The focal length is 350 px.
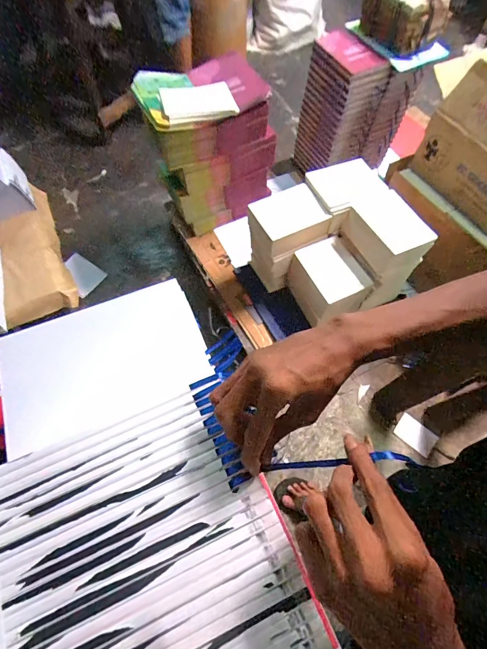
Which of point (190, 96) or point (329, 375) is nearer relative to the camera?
point (329, 375)

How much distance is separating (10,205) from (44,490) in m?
1.581

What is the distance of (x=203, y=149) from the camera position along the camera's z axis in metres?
1.194

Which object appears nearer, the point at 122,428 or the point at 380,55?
the point at 122,428

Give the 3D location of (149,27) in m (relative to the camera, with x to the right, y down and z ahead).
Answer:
(-0.485, -1.537, 1.804)

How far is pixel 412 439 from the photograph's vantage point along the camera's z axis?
3.999ft

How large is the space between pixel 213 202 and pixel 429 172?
2.460ft

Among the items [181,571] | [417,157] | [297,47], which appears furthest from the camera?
[297,47]

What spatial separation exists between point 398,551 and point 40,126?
7.557ft

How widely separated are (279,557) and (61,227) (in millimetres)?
1779

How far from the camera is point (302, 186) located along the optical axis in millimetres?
1118

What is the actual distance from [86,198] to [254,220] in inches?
44.81

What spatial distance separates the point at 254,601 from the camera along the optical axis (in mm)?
270

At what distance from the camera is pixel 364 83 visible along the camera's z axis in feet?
3.850

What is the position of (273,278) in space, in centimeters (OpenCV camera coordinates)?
(10.9, -16.7, 127.1)

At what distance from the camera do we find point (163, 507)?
29.8cm

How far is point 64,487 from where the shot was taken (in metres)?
0.306

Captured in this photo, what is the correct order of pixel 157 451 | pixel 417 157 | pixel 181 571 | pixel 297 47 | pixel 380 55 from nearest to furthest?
pixel 181 571 → pixel 157 451 → pixel 417 157 → pixel 380 55 → pixel 297 47

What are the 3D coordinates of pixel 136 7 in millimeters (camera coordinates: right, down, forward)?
(-539, -1605, 1764)

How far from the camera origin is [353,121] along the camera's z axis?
4.716ft

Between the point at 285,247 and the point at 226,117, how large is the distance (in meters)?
0.457

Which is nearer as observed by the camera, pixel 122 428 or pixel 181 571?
pixel 181 571

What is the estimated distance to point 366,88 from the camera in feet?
3.931
